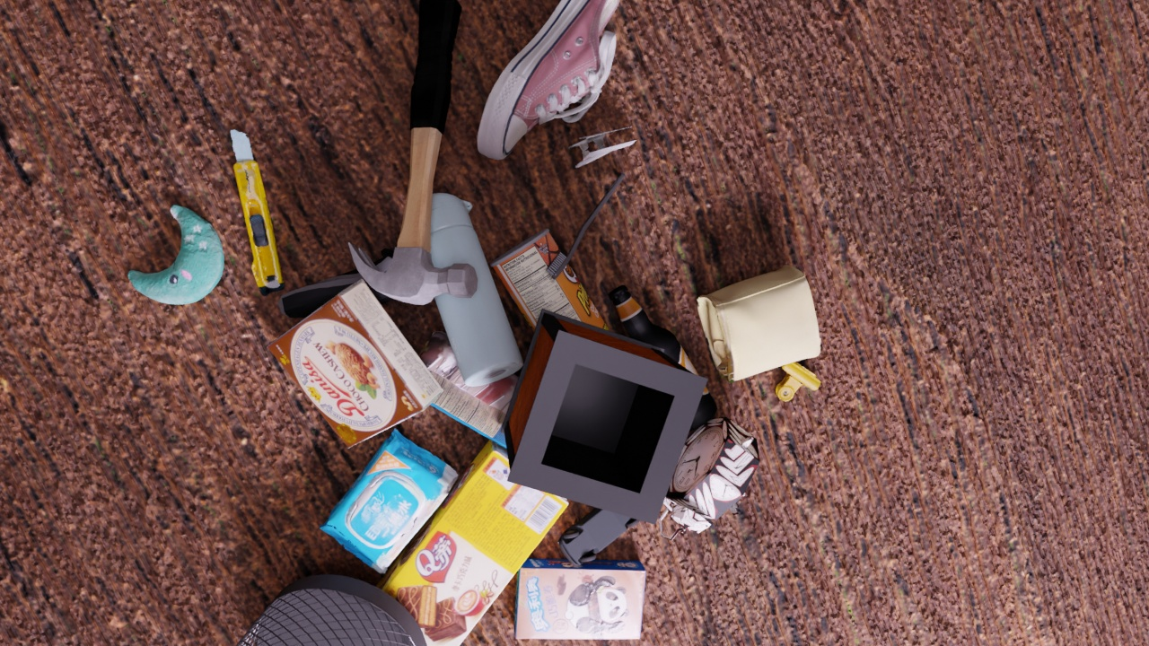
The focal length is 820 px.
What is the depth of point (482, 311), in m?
0.840
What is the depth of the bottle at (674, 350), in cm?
94.4
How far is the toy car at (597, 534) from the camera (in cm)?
97.0
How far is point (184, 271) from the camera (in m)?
0.860
